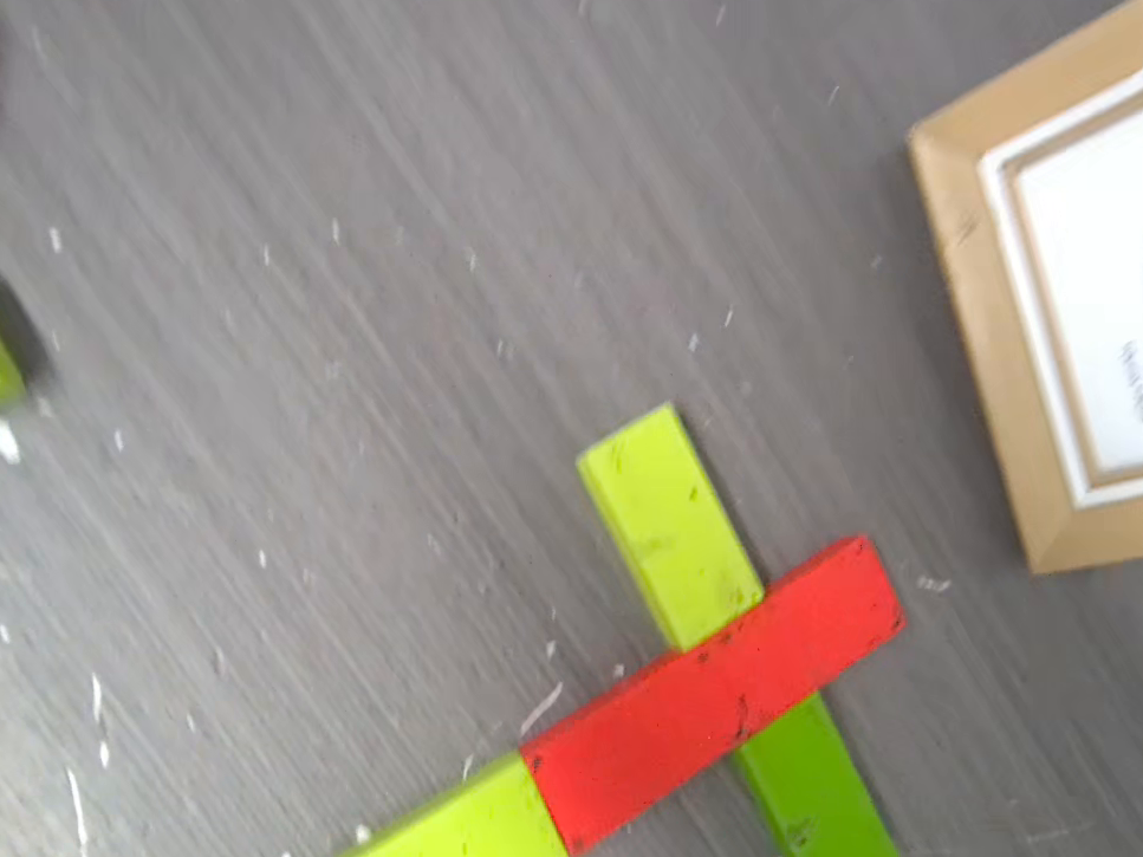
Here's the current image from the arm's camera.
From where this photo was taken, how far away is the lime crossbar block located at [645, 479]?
About 223 mm.
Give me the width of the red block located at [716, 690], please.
About 29 mm.
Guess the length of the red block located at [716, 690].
About 117 mm.
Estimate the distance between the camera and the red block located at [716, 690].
About 224 mm.
